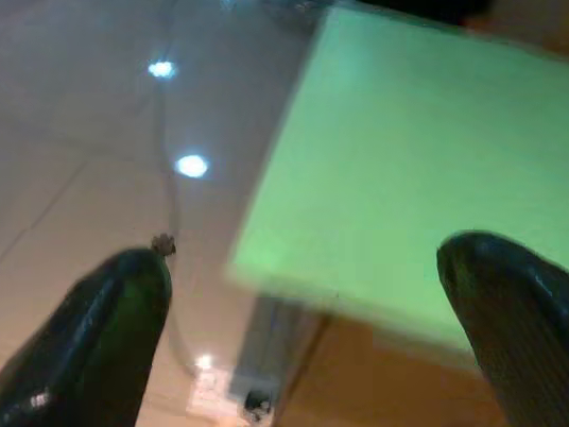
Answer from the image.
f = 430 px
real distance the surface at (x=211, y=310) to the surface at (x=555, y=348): 78.7 centimeters
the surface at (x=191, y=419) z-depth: 70.2 centimeters
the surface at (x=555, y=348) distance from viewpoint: 6.6 centimeters
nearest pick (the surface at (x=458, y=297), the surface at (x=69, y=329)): the surface at (x=69, y=329)
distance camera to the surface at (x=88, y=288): 7.5 centimeters
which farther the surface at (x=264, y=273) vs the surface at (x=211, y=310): the surface at (x=211, y=310)
